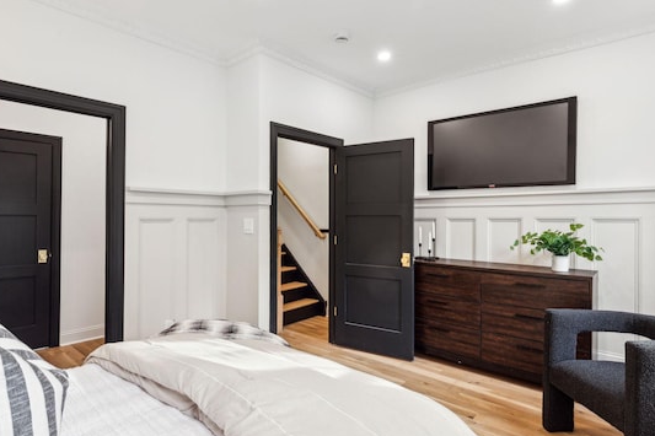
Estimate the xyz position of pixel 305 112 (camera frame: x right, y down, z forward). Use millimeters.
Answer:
(-210, -984, 3581)

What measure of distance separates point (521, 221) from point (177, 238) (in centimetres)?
296

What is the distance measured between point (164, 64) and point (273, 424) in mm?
2974

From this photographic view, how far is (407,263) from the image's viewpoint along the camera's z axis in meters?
3.34

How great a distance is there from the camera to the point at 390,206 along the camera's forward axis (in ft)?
11.3

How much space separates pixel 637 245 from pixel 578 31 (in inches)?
66.4

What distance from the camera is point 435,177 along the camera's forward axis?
12.7ft

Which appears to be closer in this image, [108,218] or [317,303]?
[108,218]

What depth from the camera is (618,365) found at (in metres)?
2.09

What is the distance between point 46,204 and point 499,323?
4.14 meters

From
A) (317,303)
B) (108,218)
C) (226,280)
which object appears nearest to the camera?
(108,218)

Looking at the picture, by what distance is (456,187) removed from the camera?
147 inches

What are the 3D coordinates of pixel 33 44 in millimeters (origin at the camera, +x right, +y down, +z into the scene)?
(-1861, -1094, 2391)

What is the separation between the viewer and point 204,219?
330 centimetres

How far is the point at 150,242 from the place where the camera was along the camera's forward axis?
9.65 feet

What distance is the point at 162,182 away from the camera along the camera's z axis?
9.89ft

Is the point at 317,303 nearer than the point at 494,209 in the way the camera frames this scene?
No

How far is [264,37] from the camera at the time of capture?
3.09 m

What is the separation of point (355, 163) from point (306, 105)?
0.72m

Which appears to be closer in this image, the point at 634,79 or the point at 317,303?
the point at 634,79

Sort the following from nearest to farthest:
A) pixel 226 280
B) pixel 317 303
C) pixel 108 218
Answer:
pixel 108 218 < pixel 226 280 < pixel 317 303

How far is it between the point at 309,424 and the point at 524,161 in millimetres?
3143

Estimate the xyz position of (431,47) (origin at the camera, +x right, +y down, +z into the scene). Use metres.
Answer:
(0.88, -1.44, 3.28)
